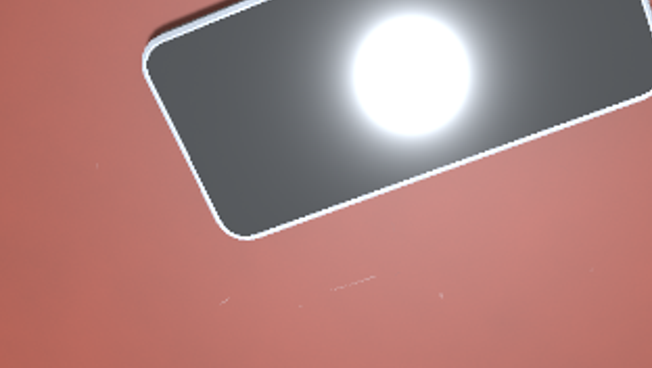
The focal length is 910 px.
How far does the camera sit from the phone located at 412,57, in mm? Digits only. 256
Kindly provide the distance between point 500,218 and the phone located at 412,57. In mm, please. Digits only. 60
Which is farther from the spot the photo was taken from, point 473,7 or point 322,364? point 322,364
